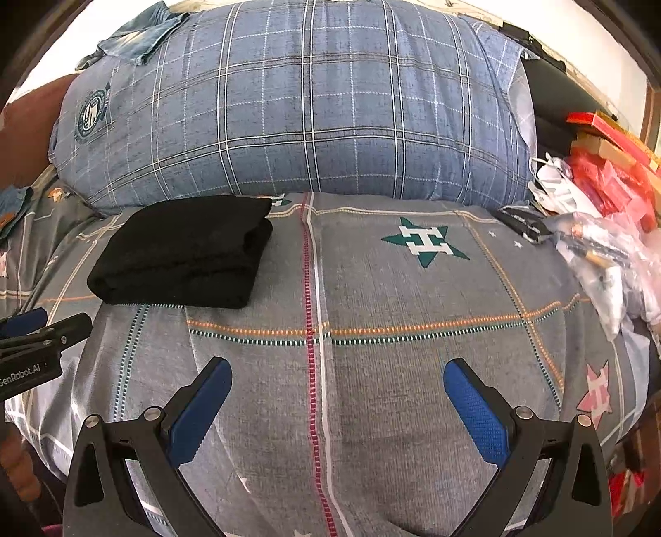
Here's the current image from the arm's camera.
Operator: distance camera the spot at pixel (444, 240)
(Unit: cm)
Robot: roughly 30.9cm
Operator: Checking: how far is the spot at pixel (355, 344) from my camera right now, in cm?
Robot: roughly 20.3cm
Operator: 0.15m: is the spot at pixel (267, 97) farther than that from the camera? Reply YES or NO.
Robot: YES
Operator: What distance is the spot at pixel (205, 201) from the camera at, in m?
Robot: roughly 0.265m
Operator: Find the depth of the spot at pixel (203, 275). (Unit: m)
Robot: roughly 0.205m
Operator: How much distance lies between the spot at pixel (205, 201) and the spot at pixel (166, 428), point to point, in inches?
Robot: roughly 10.7in
